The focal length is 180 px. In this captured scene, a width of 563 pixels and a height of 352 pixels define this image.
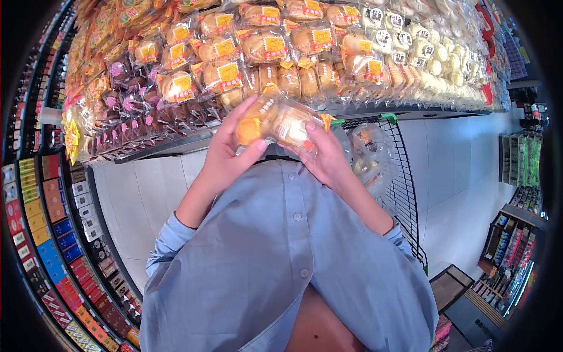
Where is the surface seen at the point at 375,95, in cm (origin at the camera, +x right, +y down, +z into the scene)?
(29.5, -23.7, 46.2)

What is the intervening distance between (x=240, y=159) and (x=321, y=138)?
13.0cm

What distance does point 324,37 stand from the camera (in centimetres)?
28.8

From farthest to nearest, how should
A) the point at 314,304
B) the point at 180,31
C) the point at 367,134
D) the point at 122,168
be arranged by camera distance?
1. the point at 122,168
2. the point at 367,134
3. the point at 180,31
4. the point at 314,304

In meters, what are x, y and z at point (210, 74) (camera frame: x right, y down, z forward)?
(-0.137, -0.195, 0.304)

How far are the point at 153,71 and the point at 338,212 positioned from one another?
0.55 meters

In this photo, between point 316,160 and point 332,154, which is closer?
point 332,154

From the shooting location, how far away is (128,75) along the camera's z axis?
0.32 m

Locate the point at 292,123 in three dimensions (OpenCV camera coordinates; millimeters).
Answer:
(22, -82, 294)

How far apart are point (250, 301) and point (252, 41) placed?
0.43m

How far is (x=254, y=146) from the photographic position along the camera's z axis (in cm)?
25.0

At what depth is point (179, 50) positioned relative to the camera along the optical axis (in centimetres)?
27.6

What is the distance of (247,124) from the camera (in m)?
0.23

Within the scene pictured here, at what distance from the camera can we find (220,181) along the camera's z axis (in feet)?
0.86

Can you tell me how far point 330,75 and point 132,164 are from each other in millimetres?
1751

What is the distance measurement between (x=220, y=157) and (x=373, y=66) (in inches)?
13.75

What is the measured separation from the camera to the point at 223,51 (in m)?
0.30

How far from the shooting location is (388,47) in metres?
0.32

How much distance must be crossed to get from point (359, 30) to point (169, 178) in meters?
1.73

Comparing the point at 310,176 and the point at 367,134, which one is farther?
the point at 367,134

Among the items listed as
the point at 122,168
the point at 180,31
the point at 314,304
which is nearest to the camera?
the point at 314,304

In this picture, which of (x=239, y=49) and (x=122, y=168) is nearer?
(x=239, y=49)

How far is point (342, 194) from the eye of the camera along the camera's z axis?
335 millimetres
